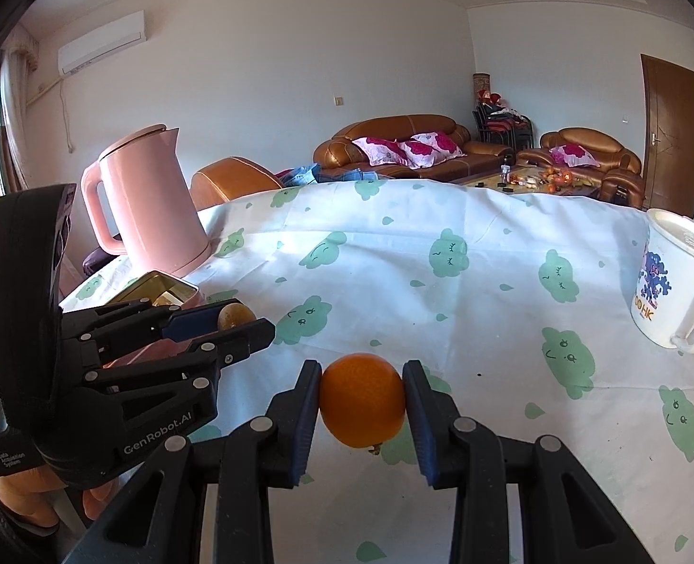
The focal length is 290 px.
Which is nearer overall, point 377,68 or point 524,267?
point 524,267

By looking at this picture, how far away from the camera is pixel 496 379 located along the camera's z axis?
164mm

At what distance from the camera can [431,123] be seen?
9.501 feet

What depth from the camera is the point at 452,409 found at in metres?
0.084

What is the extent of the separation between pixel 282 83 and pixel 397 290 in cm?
274.1

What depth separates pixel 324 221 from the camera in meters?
0.379

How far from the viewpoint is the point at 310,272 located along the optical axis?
32.6 centimetres

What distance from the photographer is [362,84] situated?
8.504 ft

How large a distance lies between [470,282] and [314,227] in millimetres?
213

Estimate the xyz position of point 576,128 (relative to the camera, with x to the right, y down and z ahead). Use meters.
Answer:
(2.759, -1.933, 2.369)

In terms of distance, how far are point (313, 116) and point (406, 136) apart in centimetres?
95.9

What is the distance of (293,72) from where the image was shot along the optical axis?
7.215 ft

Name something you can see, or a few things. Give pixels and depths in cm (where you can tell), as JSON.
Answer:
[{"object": "pink kettle", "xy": [150, 203], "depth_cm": 33.3}, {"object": "brown fruit", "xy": [235, 315], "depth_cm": 16.3}, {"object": "tin", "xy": [166, 289], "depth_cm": 32.8}, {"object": "white printed mug", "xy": [676, 284]}]

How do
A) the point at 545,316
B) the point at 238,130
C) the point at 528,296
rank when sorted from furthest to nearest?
the point at 238,130
the point at 528,296
the point at 545,316

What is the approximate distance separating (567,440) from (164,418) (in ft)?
0.651

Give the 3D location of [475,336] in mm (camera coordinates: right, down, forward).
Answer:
(96, 40, 201)

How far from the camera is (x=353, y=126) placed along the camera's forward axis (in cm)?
253.7

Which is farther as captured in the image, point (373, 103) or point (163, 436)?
point (373, 103)
